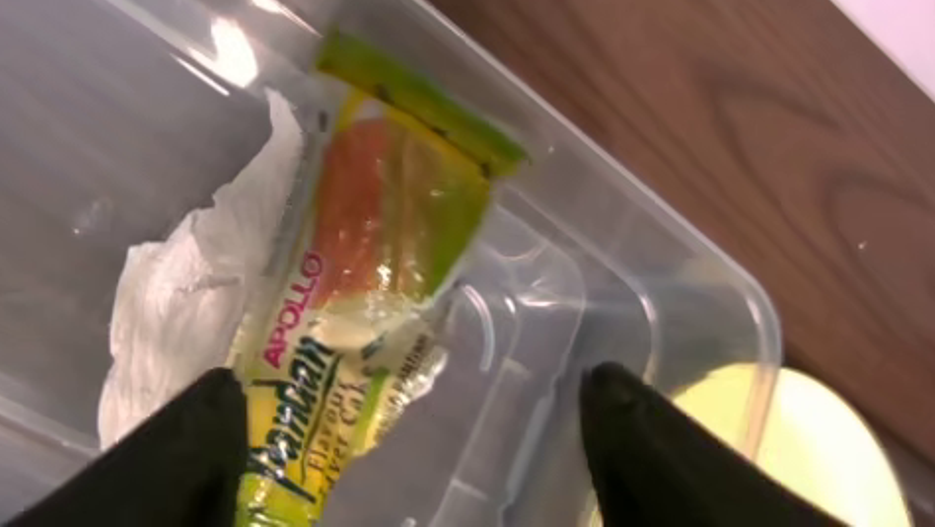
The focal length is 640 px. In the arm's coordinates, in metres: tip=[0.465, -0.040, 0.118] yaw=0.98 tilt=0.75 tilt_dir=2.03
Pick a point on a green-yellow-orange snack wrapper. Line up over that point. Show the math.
Green-yellow-orange snack wrapper: at (338, 362)
Going straight down, the gripper lands at: (276, 351)
Offset right in the image ~ 0.015 m
Offset up in the image ~ -0.003 m
Image right, in the arm's axes = (cos(yaw), sin(yaw)) = (cos(0.98), sin(0.98)) = (0.557, 0.830)
Image up, in the arm's axes = (-sin(yaw), cos(yaw)) = (-0.830, 0.557)
Move = offset right * image right + offset up * image up = 0.015 * (0.557, 0.830) + (-0.003) * (-0.830, 0.557) = (0.011, 0.011) m
Target = tip + move = (0.465, -0.040) + (0.011, 0.011) = (0.476, -0.029) m
Distance to move = sqrt(0.011**2 + 0.011**2) = 0.016 m
Lined up before the move (within 0.02 m)? 0.016 < 0.02, so yes
